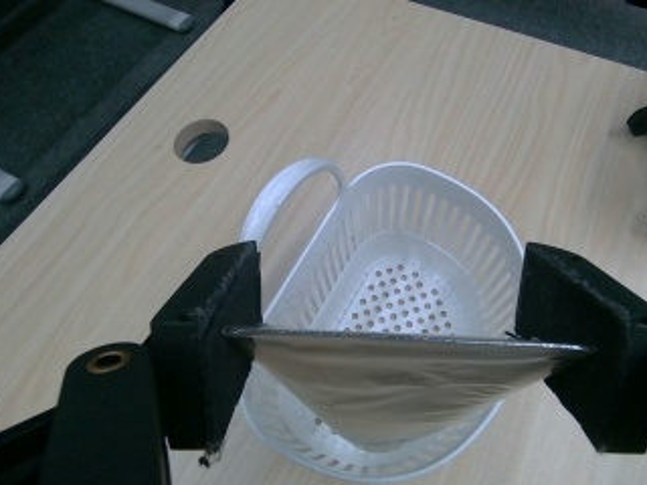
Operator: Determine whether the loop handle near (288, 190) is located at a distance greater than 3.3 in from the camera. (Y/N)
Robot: Y
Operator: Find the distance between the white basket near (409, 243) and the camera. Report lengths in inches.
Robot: 12 in
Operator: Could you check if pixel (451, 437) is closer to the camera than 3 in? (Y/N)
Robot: N
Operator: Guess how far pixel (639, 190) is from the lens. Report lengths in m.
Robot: 0.33 m
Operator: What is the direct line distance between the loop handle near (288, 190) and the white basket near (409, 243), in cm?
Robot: 15 cm
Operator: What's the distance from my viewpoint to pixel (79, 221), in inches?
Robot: 15 in
